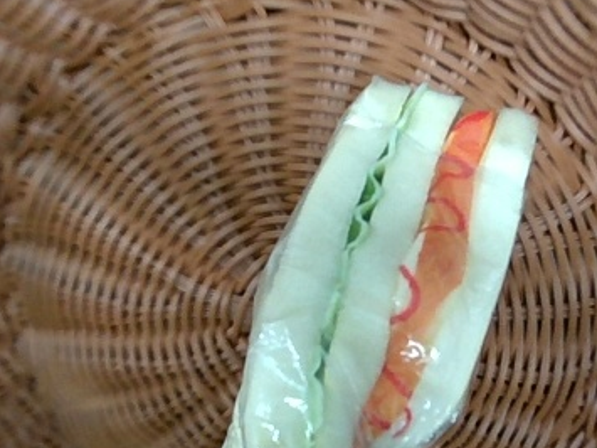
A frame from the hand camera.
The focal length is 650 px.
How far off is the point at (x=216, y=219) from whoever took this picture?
Close to 0.233 m.
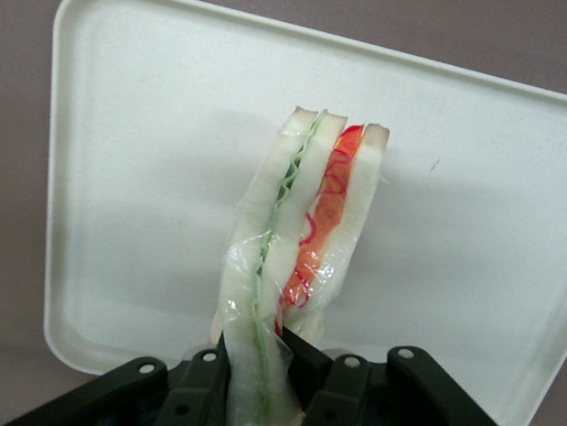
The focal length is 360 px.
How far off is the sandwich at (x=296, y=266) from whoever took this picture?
Close to 0.132 m.
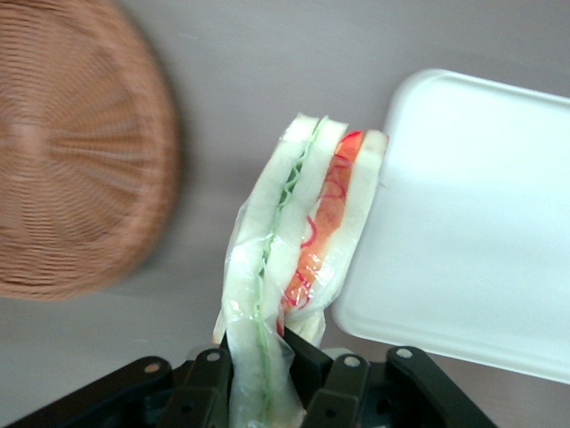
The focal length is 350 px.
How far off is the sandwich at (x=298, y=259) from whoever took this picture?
Close to 0.135 m.
